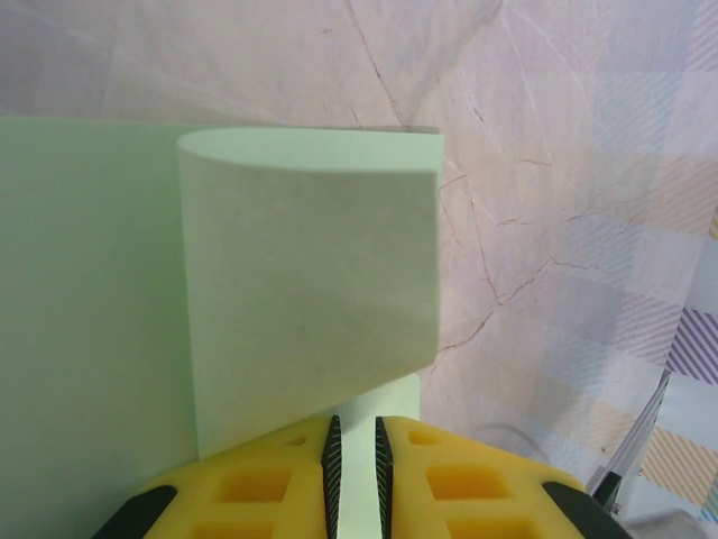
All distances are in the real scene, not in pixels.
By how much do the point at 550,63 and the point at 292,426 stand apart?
0.369 feet

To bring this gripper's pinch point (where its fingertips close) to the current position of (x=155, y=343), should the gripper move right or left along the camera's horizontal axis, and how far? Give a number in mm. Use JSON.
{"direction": "left", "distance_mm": 28}

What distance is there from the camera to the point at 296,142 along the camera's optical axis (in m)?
0.068

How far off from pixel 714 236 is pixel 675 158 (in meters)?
0.321

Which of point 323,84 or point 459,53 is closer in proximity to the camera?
point 323,84

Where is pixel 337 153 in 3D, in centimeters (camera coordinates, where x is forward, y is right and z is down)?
(7.4, -0.3, -2.0)

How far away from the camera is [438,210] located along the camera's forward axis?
98mm

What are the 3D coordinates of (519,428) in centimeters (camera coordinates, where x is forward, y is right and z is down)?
(18.5, 7.1, 6.6)

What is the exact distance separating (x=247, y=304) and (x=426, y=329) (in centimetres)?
5.3

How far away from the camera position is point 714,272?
511 millimetres

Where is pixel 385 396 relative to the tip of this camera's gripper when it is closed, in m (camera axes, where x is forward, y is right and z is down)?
(0.011, 0.007, -0.006)

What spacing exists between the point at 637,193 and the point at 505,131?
0.478 feet

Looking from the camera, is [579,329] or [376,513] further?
[579,329]

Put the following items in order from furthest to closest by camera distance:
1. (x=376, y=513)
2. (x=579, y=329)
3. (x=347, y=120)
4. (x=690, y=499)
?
(x=690, y=499), (x=579, y=329), (x=376, y=513), (x=347, y=120)

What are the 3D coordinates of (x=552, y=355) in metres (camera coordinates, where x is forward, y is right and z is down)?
(0.189, 0.086, 0.036)

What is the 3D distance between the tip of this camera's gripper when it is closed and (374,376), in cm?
1.3

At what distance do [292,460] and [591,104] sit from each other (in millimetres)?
145

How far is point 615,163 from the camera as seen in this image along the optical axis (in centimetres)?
17.9

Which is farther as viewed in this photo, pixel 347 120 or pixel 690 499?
pixel 690 499

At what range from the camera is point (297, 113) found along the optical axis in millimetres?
67

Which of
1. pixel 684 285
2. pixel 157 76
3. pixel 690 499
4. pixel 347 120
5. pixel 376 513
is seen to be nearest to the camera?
pixel 157 76

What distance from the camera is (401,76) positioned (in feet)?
0.263

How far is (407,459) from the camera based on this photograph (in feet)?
0.227

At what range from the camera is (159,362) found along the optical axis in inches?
2.45

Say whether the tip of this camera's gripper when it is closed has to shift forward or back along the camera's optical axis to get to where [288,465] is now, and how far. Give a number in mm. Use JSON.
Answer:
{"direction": "back", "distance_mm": 24}

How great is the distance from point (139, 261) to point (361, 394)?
5.7cm

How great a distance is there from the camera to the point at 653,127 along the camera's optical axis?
20.3 cm
